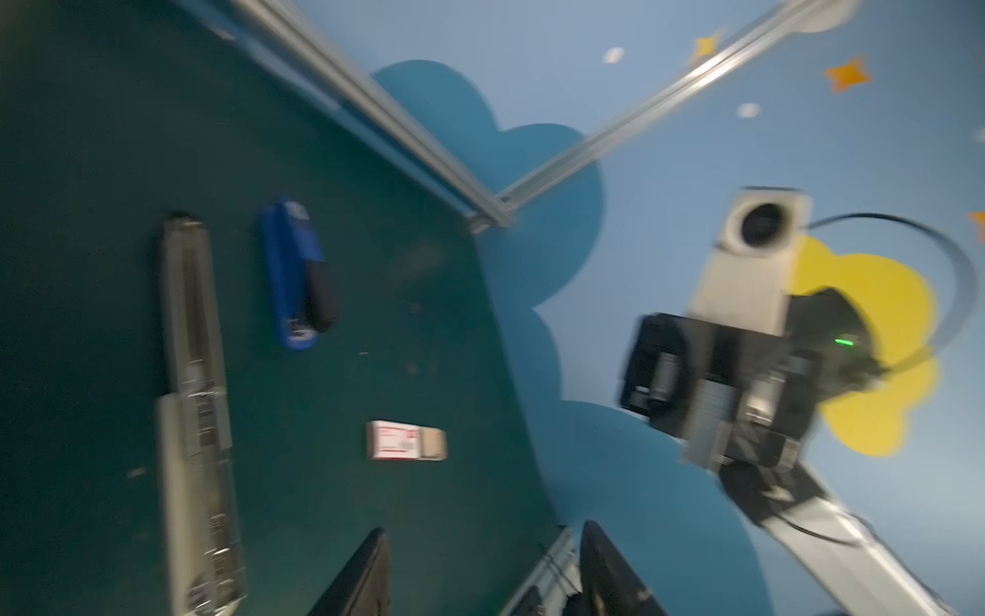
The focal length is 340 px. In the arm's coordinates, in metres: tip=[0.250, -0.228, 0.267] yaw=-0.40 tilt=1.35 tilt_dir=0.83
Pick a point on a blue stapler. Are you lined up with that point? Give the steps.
Blue stapler: at (306, 311)
Spot straight below the gripper: (123, 602)
Gap right in the picture ≈ 0.016 m
Gap up in the picture ≈ 0.209 m
Picture right, in the arm's axes = (cos(yaw), sin(yaw)) = (cos(-0.40), sin(-0.40)) = (0.921, -0.389)
Picture up, in the arm's axes = (-sin(yaw), cos(yaw)) = (0.389, 0.921)
Move = gap right × picture right + gap up × picture up = 0.016 × (0.921, -0.389) + 0.209 × (0.389, 0.921) = (0.096, 0.186) m
New position = tip + move = (0.250, -0.228) + (0.096, 0.186) = (0.346, -0.042) m
Distance to move = √(0.096² + 0.186²) = 0.209 m
Lined up (within 0.02 m)? 0.209 ≥ 0.02, so no
